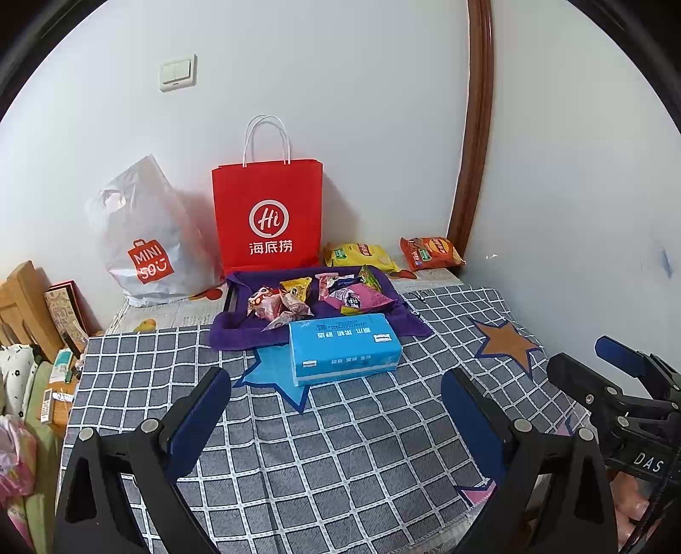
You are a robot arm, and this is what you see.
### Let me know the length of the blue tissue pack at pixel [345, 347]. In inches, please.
~6.1 in

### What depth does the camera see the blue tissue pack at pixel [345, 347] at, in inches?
~14.0 in

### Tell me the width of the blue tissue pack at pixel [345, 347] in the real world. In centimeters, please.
~9.3 cm

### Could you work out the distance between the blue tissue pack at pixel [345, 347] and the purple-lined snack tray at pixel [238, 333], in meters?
~0.171 m

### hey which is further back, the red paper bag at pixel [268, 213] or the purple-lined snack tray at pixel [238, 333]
The red paper bag

